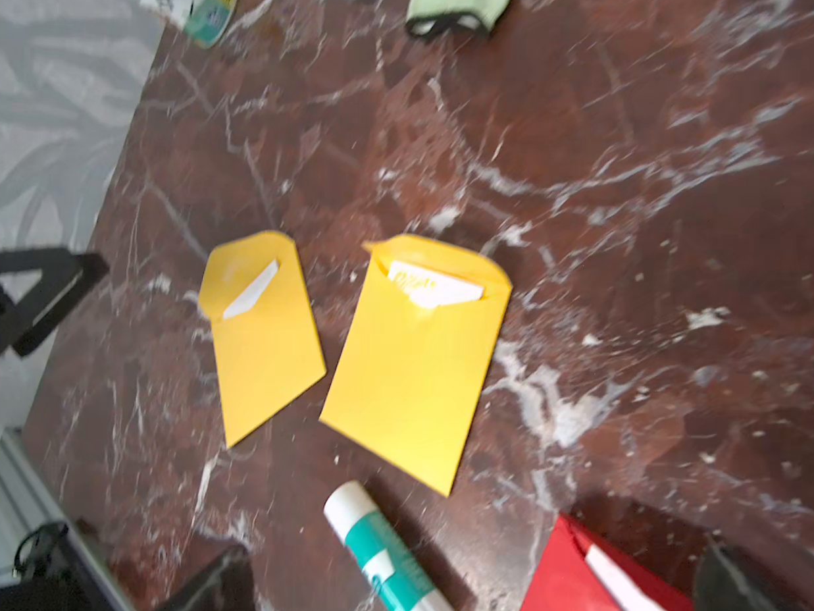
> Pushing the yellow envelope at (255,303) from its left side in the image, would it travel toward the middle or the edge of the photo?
the middle
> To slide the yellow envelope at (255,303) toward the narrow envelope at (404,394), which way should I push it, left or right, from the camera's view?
right
